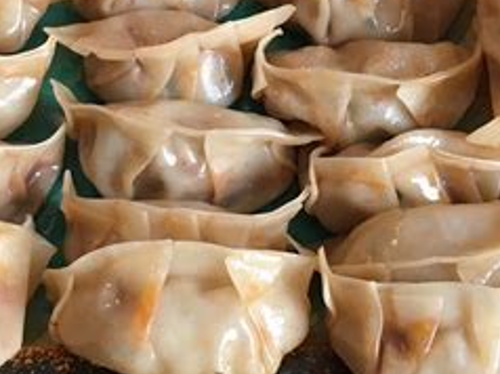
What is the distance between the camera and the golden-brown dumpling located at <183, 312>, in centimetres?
Measured from the camera, the golden-brown dumpling located at <183, 312> is 59.4 cm away.
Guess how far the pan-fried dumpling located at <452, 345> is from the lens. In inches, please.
Seen from the camera, the pan-fried dumpling located at <452, 345> lies at a depth of 22.9 in.
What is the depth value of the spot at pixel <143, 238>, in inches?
The distance between the lens and the spot at pixel <143, 238> is 24.4 in.
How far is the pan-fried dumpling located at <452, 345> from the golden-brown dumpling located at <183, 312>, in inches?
From the pan-fried dumpling located at <452, 345> to the golden-brown dumpling located at <183, 312> it is 3.3 in.
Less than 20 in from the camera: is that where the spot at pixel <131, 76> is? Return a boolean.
false
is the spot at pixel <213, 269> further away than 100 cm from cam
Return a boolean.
false
